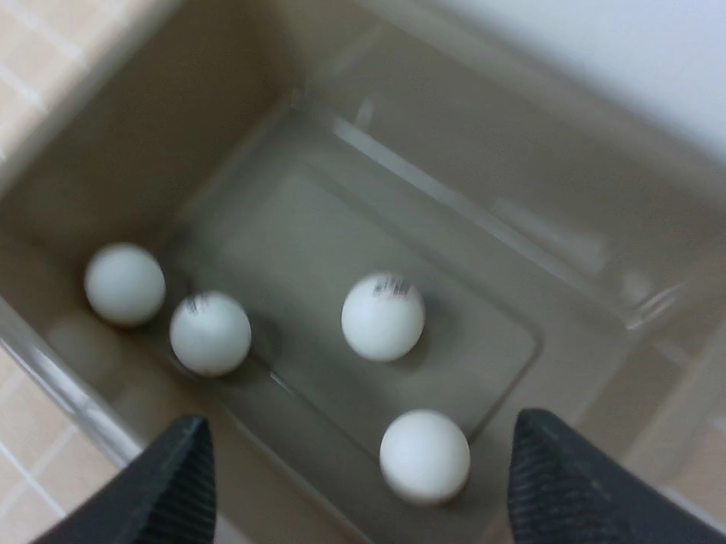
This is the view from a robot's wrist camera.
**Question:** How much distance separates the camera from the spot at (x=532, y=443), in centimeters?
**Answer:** 10.4 centimeters.

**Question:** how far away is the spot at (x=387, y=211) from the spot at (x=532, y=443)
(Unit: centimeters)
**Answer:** 27.1 centimeters

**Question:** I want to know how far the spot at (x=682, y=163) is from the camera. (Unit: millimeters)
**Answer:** About 254 millimeters from the camera.

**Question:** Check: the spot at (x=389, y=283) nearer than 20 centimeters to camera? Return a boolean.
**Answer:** False

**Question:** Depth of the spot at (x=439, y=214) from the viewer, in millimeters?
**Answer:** Roughly 363 millimeters.

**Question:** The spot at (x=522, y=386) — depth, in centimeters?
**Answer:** About 32.7 centimeters from the camera.

